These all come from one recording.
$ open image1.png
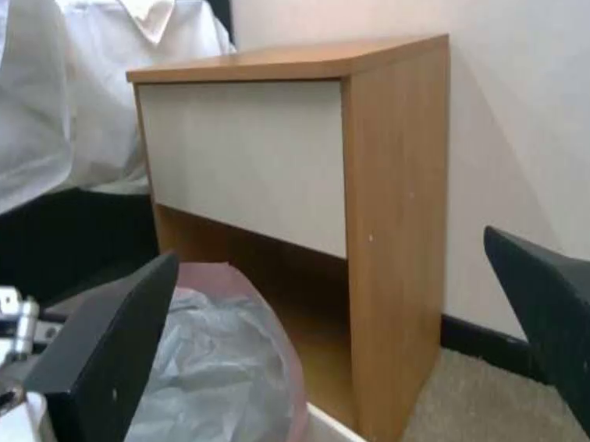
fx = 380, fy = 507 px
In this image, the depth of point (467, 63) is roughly 588 mm.
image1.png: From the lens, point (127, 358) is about 94 mm away.
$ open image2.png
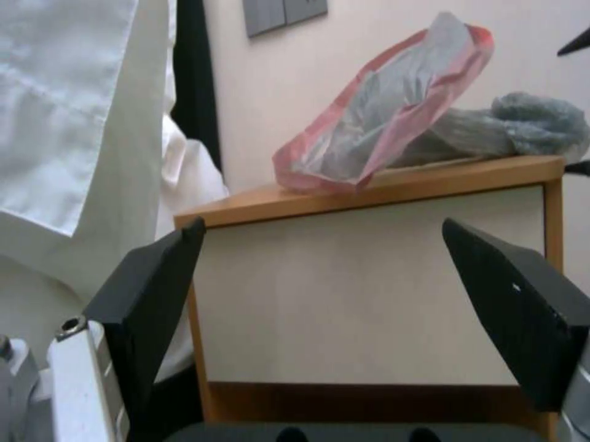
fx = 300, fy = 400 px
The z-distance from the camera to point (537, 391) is 79 mm.
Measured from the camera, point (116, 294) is 82 mm away.
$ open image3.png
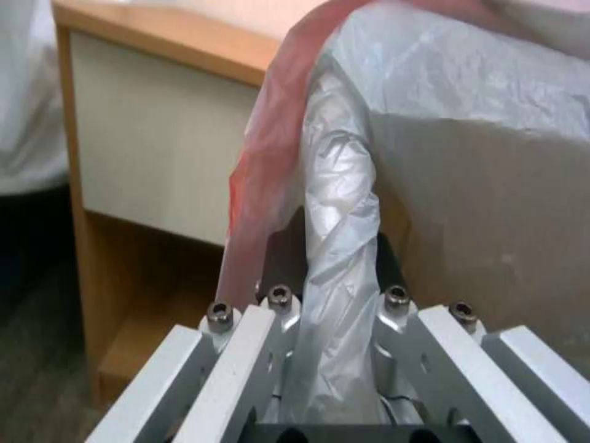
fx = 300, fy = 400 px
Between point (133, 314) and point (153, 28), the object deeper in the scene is point (133, 314).
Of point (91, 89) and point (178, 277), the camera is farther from point (178, 277).
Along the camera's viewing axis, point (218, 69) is 274 mm out.
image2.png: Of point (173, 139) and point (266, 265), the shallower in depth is point (266, 265).
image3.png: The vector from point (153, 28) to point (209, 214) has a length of 149 mm.
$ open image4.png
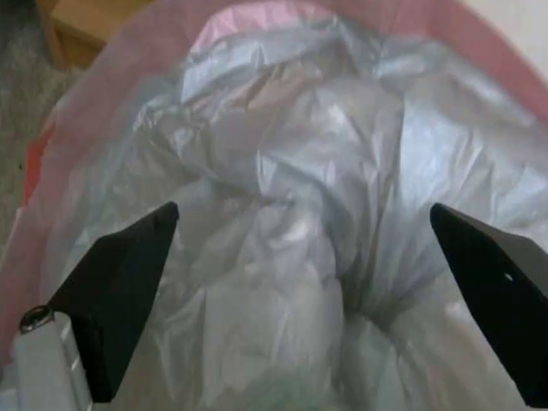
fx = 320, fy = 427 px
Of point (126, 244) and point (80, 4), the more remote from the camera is point (80, 4).
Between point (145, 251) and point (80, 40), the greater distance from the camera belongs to point (80, 40).
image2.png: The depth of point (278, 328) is 331 mm.
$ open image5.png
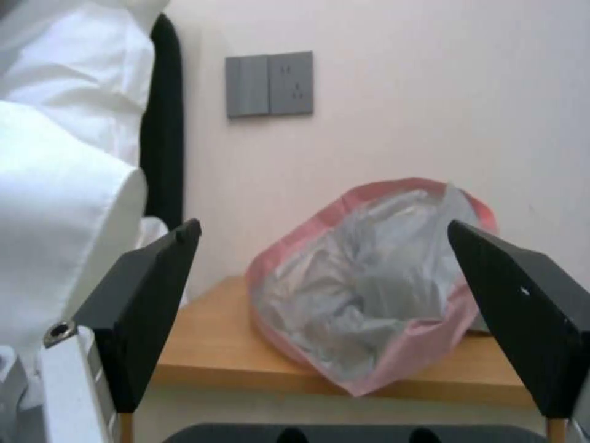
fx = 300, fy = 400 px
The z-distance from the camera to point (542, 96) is 520 mm.
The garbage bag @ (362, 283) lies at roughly 269 mm from the camera.
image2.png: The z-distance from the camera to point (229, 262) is 333 mm.
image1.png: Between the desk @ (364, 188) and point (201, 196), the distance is 254 mm.
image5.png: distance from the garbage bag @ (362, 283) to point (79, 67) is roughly 433 mm
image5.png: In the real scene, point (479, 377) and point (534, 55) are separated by 503 mm, point to point.
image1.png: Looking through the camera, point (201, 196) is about 552 mm away.
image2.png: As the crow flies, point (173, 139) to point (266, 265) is 247 mm.
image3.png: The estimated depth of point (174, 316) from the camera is 533 mm.
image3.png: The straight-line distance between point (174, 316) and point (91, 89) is 328 mm.
